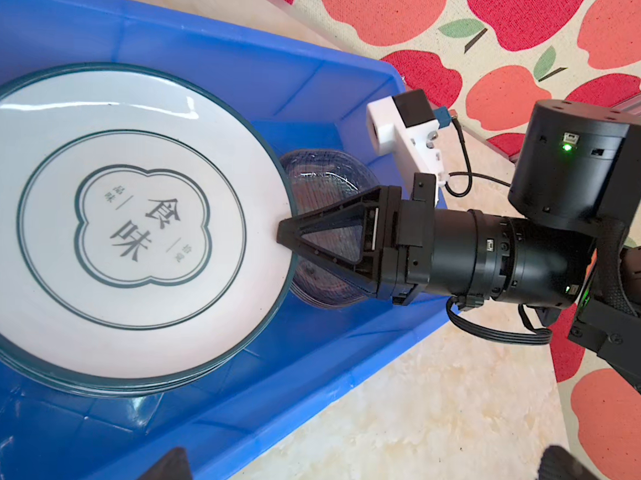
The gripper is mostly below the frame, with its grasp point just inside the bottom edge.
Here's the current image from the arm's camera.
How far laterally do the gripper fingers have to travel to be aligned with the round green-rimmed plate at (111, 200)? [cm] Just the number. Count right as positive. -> -14.2
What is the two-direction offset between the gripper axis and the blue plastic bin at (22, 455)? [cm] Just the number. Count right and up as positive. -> -18.5, -9.4
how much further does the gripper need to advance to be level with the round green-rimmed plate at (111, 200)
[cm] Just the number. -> 14.0
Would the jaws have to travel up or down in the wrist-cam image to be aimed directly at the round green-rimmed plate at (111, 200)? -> up
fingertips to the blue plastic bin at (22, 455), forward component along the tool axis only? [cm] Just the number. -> 7.3
